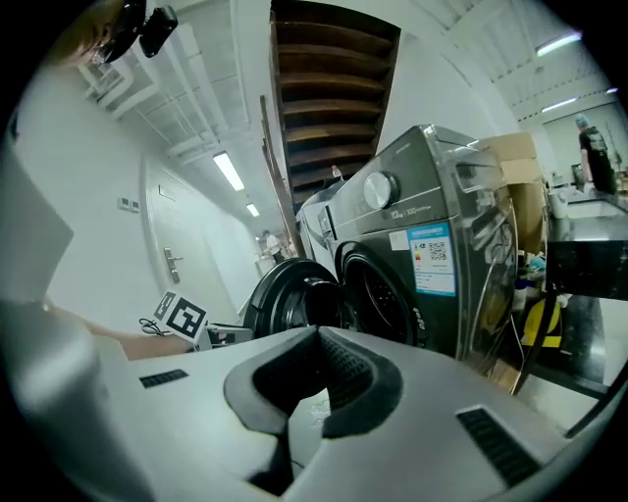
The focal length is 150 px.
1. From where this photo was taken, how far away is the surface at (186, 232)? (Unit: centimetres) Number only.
151.5
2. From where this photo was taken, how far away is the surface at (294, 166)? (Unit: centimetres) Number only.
162.5
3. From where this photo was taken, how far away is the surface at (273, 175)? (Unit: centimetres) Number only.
202.4
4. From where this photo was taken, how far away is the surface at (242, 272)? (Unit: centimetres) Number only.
326.9
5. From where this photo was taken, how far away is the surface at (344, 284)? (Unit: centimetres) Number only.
66.9
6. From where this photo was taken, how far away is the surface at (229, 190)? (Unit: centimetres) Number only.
318.2
